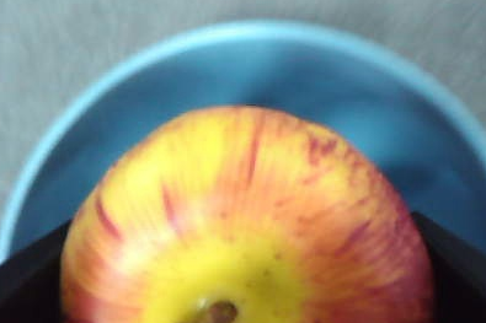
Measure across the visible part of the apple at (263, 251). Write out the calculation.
Real size ≈ 6.1 cm
Edge pixels: (63, 251), (425, 251)
Apparent size = 425 - 63 = 362 px
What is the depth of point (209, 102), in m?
0.167
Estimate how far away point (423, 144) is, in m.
0.144
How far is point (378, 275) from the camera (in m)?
0.084
